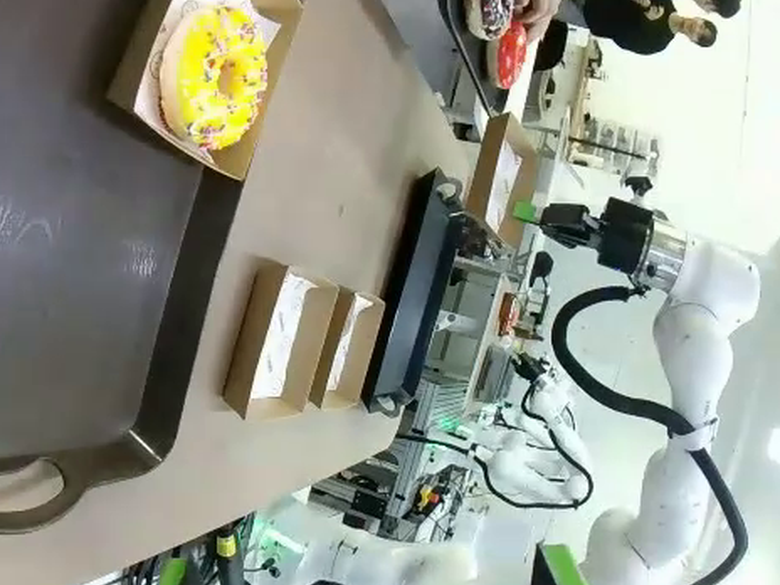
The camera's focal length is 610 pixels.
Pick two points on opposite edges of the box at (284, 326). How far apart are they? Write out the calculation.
Actual size ≈ 15.2 cm
Endpoints: (258, 418), (301, 270)
Size in pixels = √((301 − 258)² + (418 − 270)²) = 154 px
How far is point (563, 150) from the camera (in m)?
3.92
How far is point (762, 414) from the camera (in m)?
3.01
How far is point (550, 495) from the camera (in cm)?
267.1
